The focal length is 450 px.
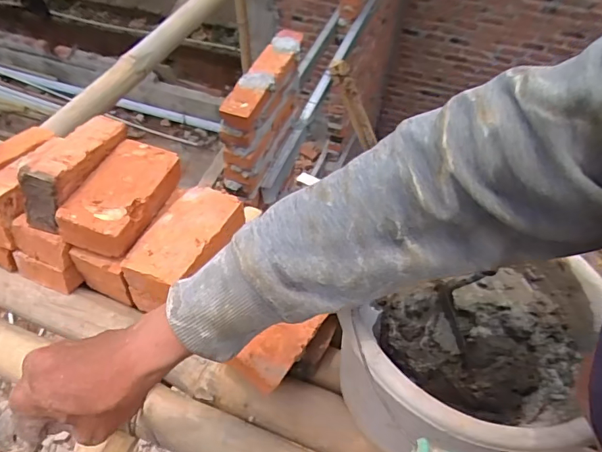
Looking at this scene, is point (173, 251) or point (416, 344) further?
point (173, 251)

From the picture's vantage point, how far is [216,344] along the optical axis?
1.034ft

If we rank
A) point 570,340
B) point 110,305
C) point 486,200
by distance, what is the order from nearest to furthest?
point 486,200, point 570,340, point 110,305

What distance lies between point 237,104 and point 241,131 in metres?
0.075

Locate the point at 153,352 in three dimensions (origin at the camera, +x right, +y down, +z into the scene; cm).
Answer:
(-10.4, 8.9, 31.2)

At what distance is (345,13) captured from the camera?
6.568 feet

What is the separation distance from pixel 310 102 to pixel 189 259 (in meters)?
1.225

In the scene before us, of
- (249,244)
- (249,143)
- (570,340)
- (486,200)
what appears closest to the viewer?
(486,200)

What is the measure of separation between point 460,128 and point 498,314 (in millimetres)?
279

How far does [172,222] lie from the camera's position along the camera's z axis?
1.830 feet

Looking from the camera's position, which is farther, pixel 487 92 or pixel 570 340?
pixel 570 340

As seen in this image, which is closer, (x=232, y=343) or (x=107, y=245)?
(x=232, y=343)

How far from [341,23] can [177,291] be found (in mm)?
1971

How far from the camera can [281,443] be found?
1.649ft

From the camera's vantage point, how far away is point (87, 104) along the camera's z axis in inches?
39.13

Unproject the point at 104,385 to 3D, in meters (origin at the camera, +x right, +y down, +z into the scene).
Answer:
(-0.139, 0.113, 0.314)

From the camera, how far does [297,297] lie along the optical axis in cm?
30.2

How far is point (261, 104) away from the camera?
1194mm

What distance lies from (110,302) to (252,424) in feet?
0.800

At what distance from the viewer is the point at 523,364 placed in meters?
0.422

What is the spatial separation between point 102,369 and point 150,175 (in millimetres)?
307

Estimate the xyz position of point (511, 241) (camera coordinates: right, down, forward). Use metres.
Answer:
(0.141, 0.011, 0.305)

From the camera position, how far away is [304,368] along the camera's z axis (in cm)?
55.7
